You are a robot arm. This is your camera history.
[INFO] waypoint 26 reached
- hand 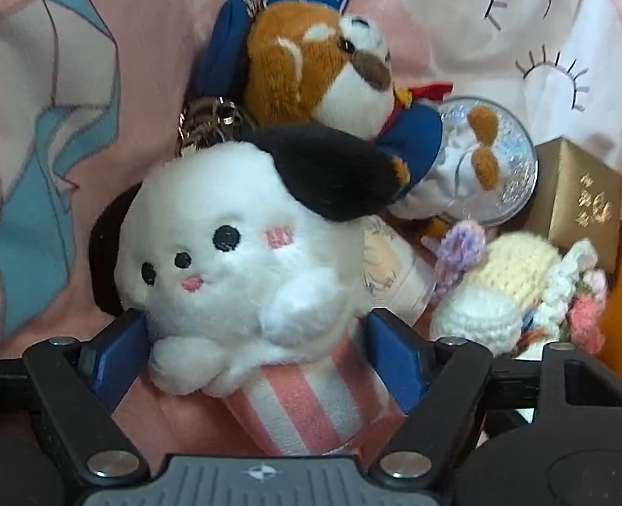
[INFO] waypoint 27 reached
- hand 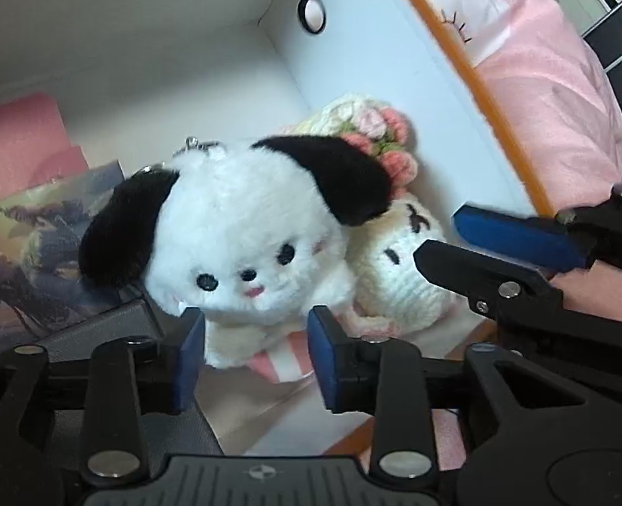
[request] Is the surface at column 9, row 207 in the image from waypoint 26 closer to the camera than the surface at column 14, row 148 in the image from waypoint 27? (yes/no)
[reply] yes
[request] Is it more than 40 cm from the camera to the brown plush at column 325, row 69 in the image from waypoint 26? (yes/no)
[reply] no
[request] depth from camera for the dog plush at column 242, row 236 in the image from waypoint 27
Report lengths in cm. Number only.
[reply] 16.1
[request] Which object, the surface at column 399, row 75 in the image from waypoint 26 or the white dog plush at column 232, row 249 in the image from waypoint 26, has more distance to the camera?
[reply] surface at column 399, row 75 in the image from waypoint 26
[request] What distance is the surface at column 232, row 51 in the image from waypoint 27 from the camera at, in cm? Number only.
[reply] 28.6
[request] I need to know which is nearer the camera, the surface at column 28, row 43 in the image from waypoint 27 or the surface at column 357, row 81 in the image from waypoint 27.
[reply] surface at column 28, row 43 in the image from waypoint 27
